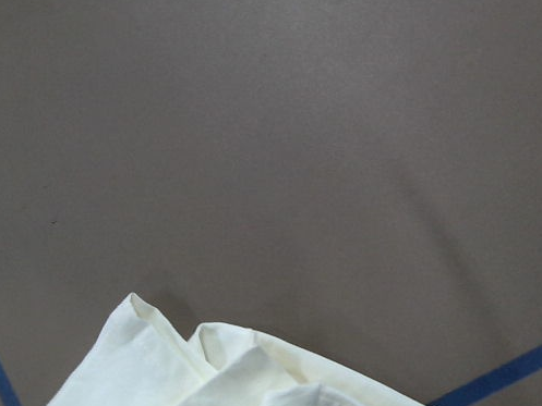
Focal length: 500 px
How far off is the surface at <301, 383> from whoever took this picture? ~24.8 centimeters
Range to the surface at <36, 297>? ~28.3 centimeters
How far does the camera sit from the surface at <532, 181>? ~24.8 centimeters
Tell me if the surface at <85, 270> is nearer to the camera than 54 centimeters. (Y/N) Y
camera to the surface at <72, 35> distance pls ~29.4 centimeters
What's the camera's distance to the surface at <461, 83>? ~25.8 centimeters
